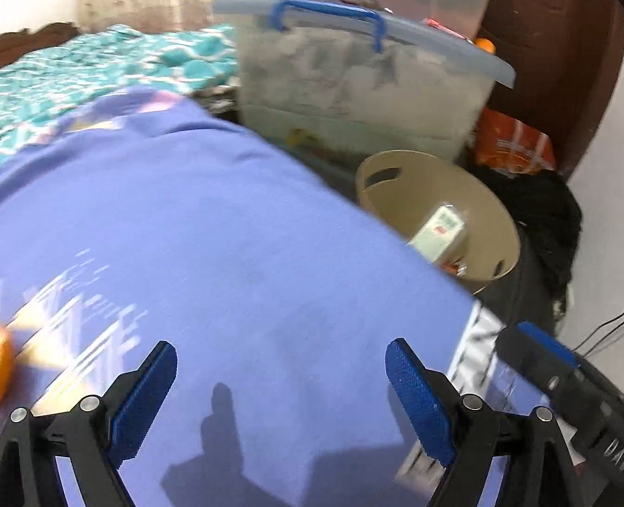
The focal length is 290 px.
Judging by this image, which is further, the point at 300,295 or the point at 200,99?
the point at 200,99

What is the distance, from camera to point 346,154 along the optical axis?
43.8 cm

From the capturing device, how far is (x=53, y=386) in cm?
11.0

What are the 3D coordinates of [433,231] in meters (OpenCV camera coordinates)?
(0.162, -0.031, 0.359)

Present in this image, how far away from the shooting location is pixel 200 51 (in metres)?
0.544

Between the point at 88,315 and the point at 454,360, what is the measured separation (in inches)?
9.85

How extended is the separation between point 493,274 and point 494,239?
0.192 feet

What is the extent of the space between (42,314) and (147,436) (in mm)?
131

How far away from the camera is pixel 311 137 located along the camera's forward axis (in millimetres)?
448

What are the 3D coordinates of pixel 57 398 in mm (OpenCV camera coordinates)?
(-156, 89, 107)

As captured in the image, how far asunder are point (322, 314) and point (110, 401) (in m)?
0.132

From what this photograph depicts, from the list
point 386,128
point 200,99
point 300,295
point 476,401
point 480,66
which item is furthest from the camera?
point 200,99

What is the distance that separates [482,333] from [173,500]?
8.75 inches

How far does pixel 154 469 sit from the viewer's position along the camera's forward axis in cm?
10.0

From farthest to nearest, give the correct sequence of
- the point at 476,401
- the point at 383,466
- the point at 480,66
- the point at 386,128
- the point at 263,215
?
the point at 386,128 → the point at 480,66 → the point at 263,215 → the point at 383,466 → the point at 476,401

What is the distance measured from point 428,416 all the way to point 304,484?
0.279 ft

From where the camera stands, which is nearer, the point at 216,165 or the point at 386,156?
the point at 216,165

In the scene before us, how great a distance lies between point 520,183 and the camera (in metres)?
0.671

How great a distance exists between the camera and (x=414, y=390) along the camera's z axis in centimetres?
8.6

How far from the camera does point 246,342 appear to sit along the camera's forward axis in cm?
15.7

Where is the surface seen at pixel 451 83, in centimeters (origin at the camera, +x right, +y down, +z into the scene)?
(18.2, -21.6, 28.6)

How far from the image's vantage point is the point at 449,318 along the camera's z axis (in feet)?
0.601
